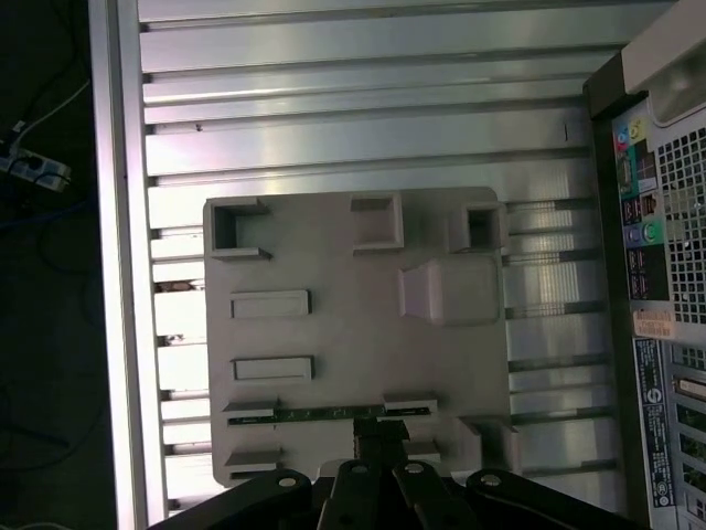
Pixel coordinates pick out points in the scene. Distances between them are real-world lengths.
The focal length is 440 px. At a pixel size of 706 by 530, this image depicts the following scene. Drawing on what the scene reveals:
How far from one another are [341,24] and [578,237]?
9.60 inches

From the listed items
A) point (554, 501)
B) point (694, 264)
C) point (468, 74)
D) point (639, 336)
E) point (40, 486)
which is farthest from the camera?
point (40, 486)

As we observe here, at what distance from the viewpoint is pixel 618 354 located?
1.017 feet

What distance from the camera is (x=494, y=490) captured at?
0.344 feet

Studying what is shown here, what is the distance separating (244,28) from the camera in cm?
33.2

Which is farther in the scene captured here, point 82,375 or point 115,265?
point 82,375

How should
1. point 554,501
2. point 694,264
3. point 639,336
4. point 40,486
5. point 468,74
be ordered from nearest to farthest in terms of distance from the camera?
point 554,501 → point 694,264 → point 639,336 → point 468,74 → point 40,486

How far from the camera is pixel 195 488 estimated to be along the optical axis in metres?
0.32

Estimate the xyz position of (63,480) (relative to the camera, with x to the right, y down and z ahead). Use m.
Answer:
(-0.742, 0.539, 1.113)

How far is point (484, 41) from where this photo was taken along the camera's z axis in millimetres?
335

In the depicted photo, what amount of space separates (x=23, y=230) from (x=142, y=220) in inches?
42.07

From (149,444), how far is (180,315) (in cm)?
9.7

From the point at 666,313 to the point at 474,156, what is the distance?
0.547ft

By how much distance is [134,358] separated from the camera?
1.057 ft

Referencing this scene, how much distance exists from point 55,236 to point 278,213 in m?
1.08

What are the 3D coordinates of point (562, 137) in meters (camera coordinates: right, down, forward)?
(0.162, -0.103, 0.333)

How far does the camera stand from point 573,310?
328mm

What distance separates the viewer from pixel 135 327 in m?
0.32

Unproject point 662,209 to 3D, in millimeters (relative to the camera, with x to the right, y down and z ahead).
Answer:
(198, -40, 274)

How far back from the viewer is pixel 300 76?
1.088 feet

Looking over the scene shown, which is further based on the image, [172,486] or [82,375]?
[82,375]

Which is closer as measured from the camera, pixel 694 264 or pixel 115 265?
pixel 694 264

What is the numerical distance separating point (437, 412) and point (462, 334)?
0.200 feet
